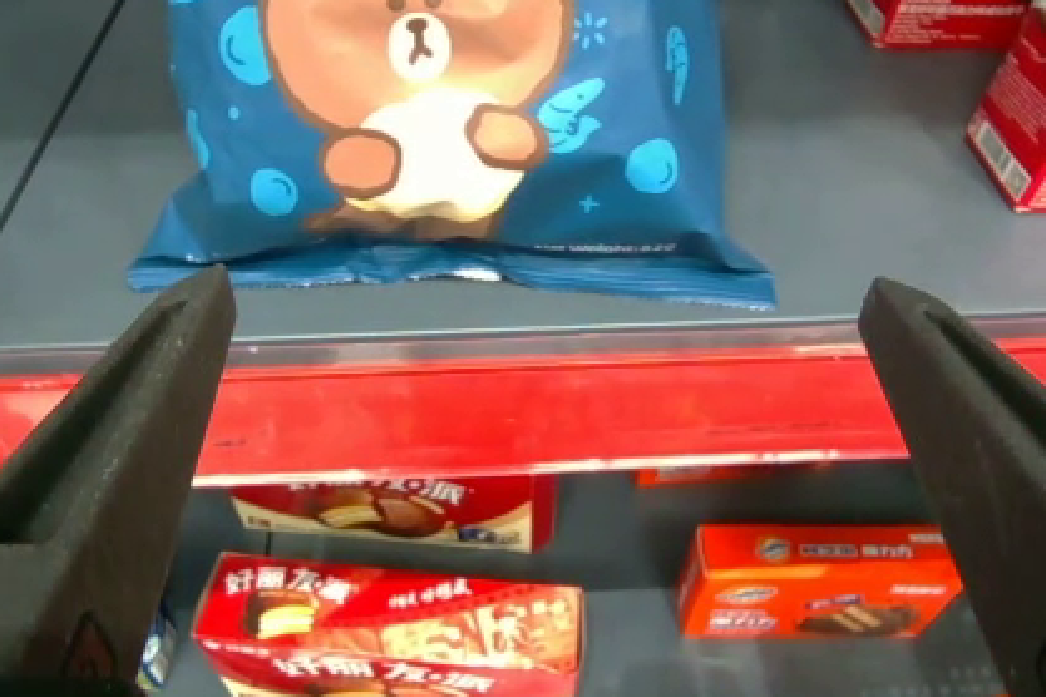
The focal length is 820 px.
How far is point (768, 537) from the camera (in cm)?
56.3
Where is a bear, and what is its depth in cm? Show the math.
Pixel: (417, 11)
Edges: (269, 56), (565, 56)
Apparent span = 565 - 269 = 296 px
Actual span ≈ 8.4 cm
Distance = focal length · actual span / apparent span = 820 · 8.4 / 296 = 23.3 cm
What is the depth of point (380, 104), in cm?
23.5
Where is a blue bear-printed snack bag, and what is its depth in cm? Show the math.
Pixel: (445, 51)
Edges: (173, 72), (722, 90)
Apparent span = √((722 - 173)² + (90 - 72)²) = 549 px
Actual span ≈ 16.8 cm
Distance = focal length · actual span / apparent span = 820 · 16.8 / 549 = 25.1 cm
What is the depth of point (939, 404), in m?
0.10
